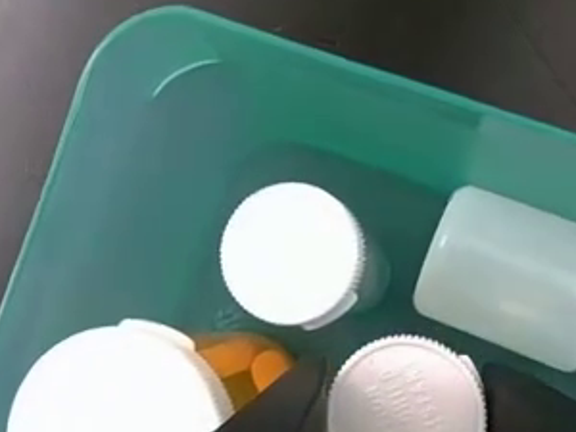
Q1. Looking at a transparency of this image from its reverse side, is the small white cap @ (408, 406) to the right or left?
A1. left

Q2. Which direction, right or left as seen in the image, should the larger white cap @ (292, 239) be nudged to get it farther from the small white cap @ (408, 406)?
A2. left

